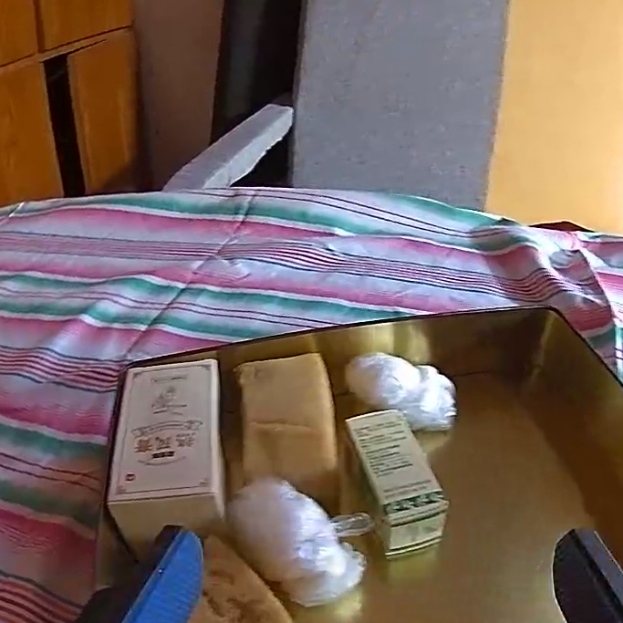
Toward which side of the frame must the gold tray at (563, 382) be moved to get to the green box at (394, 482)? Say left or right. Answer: left
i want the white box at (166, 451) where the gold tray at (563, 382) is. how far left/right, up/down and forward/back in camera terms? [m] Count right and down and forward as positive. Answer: [0.222, -0.032, 0.097]
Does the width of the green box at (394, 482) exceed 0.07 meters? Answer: No
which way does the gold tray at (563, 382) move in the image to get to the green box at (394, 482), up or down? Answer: down
